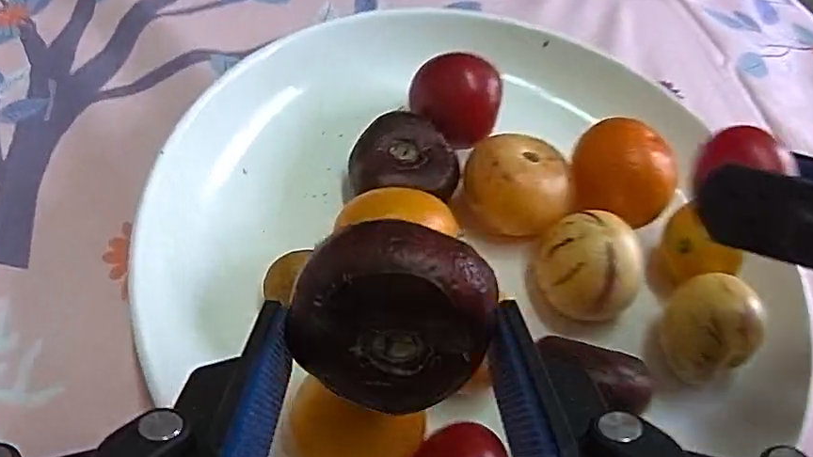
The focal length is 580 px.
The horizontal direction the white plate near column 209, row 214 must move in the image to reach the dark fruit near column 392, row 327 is right.
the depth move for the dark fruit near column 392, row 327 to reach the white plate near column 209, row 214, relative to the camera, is farther
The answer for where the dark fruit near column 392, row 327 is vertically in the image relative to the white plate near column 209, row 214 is down.
